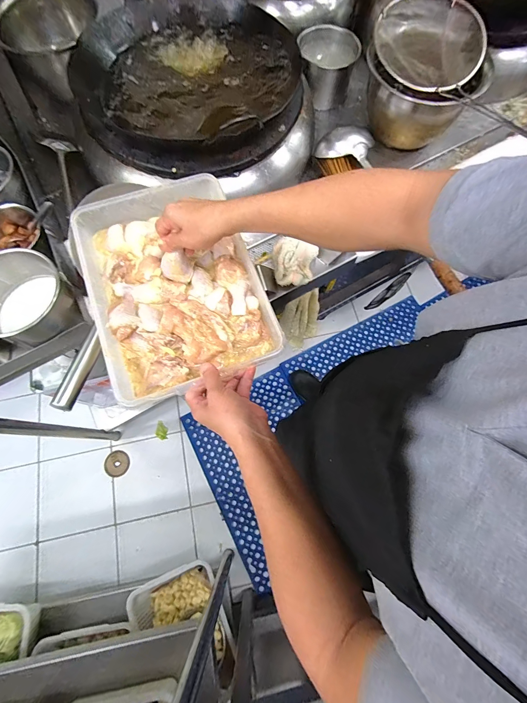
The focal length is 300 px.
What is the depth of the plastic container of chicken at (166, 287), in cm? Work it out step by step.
Opposite edges: (123, 195), (180, 393)
Real size ≈ 34.5 cm
Size in pixels = √((180 − 123)² + (393 − 195)²) = 206 px
Depth = focal length × real size ÷ size in pixels = 300 × 34.5 ÷ 206 = 50.2 cm
